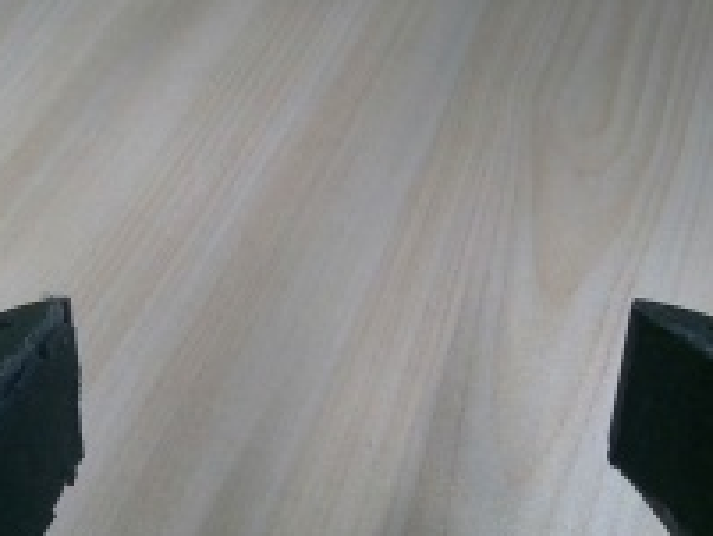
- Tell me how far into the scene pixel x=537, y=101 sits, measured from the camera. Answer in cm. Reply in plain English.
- In this image, the depth of pixel x=537, y=101 is roughly 20.4 centimeters.
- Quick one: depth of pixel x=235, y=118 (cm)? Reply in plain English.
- Pixel x=235, y=118 appears at a camera distance of 18.9 centimeters.
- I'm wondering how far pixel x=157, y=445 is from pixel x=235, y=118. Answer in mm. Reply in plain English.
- Taking depth into account, pixel x=235, y=118 and pixel x=157, y=445 are 86 millimeters apart.
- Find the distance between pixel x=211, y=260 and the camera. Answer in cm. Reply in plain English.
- The range from the camera to pixel x=211, y=260 is 16.4 centimeters.
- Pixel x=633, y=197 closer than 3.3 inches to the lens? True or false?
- False.
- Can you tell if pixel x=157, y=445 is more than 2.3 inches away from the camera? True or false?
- True.
